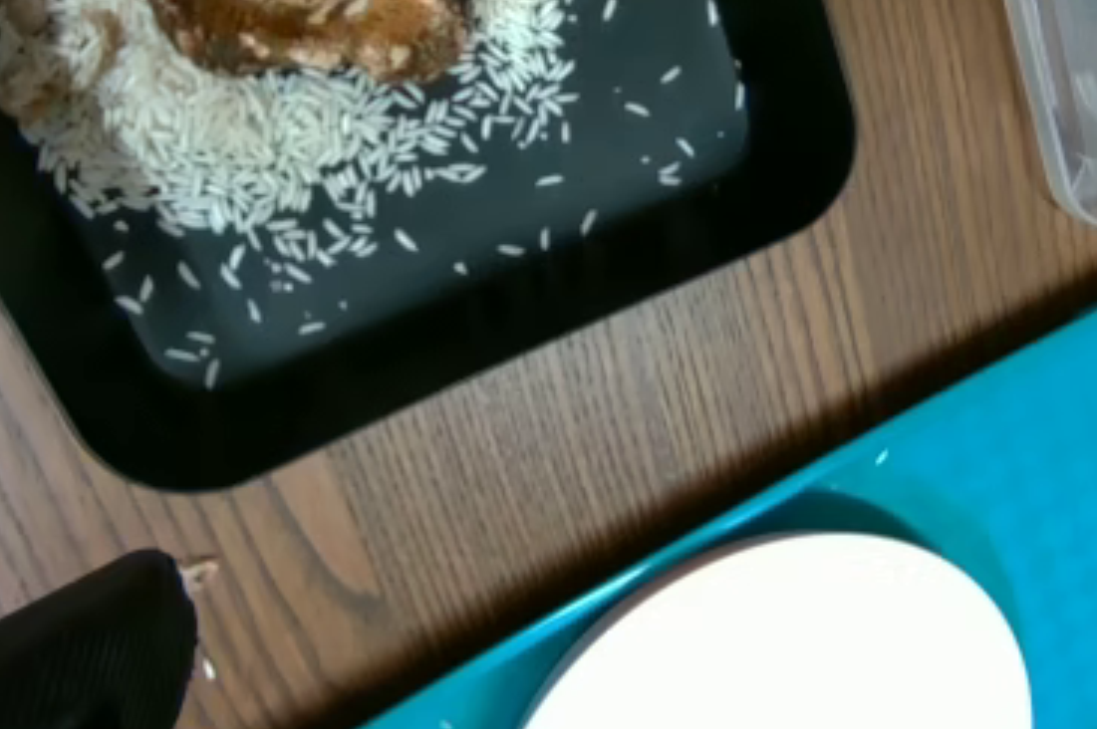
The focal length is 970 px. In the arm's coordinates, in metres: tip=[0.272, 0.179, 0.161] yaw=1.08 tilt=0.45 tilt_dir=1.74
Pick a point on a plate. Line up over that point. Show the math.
Plate: at (778, 679)
Where the gripper would land: (422, 281)
Gap right in the image: about 0.105 m
Gap up in the image: about -0.135 m
Image right, in the arm's axes = (cos(yaw), sin(yaw)) = (cos(1.08), sin(1.08)) = (0.471, 0.882)
Image up, in the arm's axes = (-sin(yaw), cos(yaw)) = (-0.882, 0.471)
Move = gap right * image right + gap up * image up = 0.105 * (0.471, 0.882) + (-0.135) * (-0.882, 0.471) = (0.169, 0.029) m
Goal = tip + move = (0.272, 0.179) + (0.169, 0.029) = (0.441, 0.208) m
Length of the move = sqrt(0.169^2 + 0.029^2) = 0.171 m
Lined up before the move (within 0.02 m)? 0.171 >= 0.02, so no
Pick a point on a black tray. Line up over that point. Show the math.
Black tray: at (742, 171)
Where the gripper would land: (422, 281)
Gap right in the image: about 0.088 m
Gap up in the image: about 0.027 m
Image right, in the arm's axes = (cos(yaw), sin(yaw)) = (cos(1.08), sin(1.08)) = (0.471, 0.882)
Image up, in the arm's axes = (-sin(yaw), cos(yaw)) = (-0.882, 0.471)
Move = gap right * image right + gap up * image up = 0.088 * (0.471, 0.882) + 0.027 * (-0.882, 0.471) = (0.018, 0.090) m
Goal = tip + move = (0.272, 0.179) + (0.018, 0.090) = (0.290, 0.269) m
Length of the move = sqrt(0.018^2 + 0.090^2) = 0.092 m
Lined up before the move (within 0.02 m)? 0.092 >= 0.02, so no
